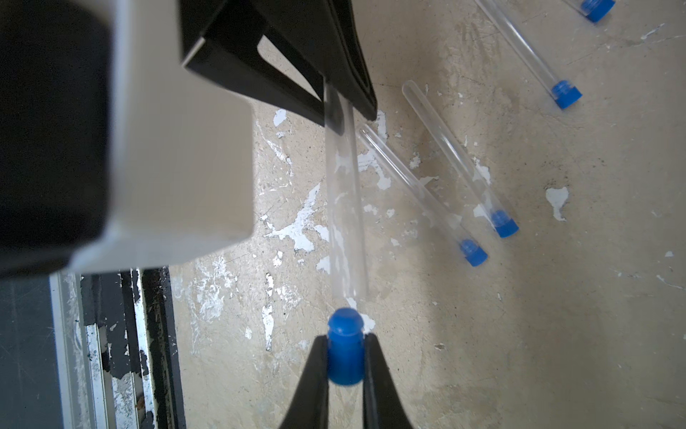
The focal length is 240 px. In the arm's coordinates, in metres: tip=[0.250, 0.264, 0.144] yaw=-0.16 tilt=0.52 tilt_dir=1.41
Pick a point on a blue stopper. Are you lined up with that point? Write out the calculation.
Blue stopper: pixel (345, 365)
Where the gripper would land: (342, 350)
Offset right in the picture ≈ 0.001 m
Offset up in the picture ≈ 0.001 m
Picture right, in the arm's axes = (cos(yaw), sin(yaw)) = (cos(-0.16), sin(-0.16)) = (0.987, -0.159)
Picture up, in the arm's axes = (-sin(yaw), cos(yaw)) = (0.159, 0.987)
Move = offset right × picture right + offset up × picture up = 0.001 × (0.987, -0.159) + 0.001 × (0.159, 0.987) = (0.001, 0.001) m
Goal = tip + move = (0.250, 0.264) + (0.001, 0.001) = (0.251, 0.265) m
Length of the move = √(0.001² + 0.001²) = 0.001 m
Lined up (within 0.02 m)? 0.001 < 0.02, so yes
